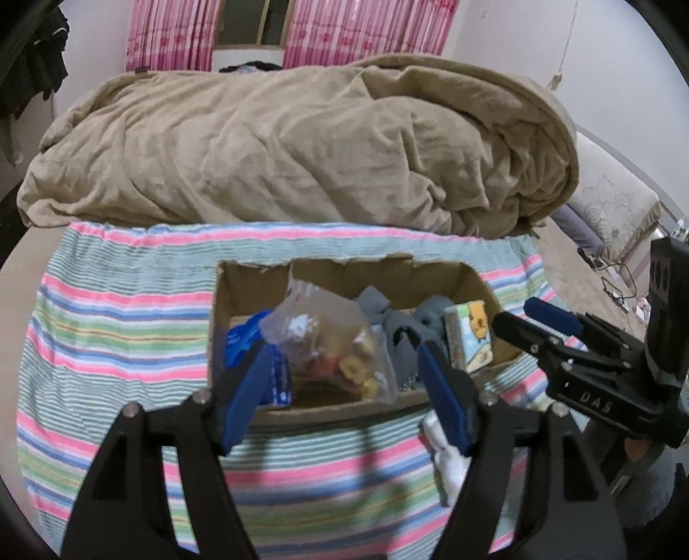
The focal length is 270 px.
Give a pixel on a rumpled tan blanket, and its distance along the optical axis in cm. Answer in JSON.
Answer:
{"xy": [302, 147], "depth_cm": 32.1}

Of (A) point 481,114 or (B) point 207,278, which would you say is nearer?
(B) point 207,278

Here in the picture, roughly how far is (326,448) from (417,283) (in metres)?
0.182

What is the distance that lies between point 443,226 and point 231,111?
425 millimetres

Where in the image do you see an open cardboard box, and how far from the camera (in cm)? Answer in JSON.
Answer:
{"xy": [477, 282], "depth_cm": 25.7}

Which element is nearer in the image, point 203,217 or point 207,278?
point 207,278

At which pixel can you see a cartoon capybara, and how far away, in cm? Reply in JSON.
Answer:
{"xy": [468, 339], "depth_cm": 21.2}

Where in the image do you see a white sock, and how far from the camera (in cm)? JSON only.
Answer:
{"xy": [447, 462], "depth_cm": 16.1}

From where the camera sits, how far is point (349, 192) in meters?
0.341

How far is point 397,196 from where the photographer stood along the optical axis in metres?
0.350

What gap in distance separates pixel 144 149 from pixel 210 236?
203mm

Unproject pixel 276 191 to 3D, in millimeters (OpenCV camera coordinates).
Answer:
(-87, -117, 331)

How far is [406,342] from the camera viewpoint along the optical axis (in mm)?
187

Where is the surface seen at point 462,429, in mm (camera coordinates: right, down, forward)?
(37, 47, 66)

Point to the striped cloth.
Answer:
[112, 335]

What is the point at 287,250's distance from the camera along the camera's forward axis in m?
0.303

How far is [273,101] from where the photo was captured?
1.241 ft

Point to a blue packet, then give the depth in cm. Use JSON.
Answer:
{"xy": [241, 339], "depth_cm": 19.3}

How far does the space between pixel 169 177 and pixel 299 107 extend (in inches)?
8.81

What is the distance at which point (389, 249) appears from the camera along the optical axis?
345 millimetres

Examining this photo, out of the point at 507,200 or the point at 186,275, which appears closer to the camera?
the point at 186,275

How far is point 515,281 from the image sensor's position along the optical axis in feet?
1.284

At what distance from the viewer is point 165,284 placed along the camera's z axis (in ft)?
0.792
